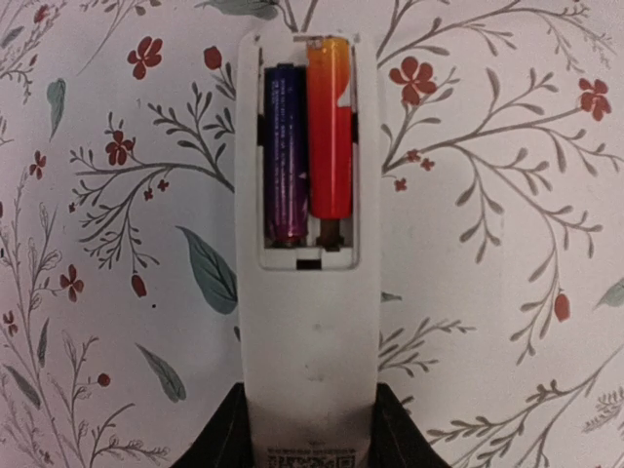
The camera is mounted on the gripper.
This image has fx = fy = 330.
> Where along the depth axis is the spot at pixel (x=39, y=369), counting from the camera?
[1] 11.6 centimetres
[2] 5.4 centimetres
[1] 11.6 centimetres
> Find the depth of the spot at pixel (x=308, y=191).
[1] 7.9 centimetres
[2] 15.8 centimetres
[1] 7.9 centimetres
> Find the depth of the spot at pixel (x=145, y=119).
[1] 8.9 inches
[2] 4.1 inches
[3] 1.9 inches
[2] 4.1 inches
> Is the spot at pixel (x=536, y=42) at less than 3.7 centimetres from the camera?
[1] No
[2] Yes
[1] No
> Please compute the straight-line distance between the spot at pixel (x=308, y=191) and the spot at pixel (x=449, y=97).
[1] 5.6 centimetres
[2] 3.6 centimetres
[1] 5.6 centimetres
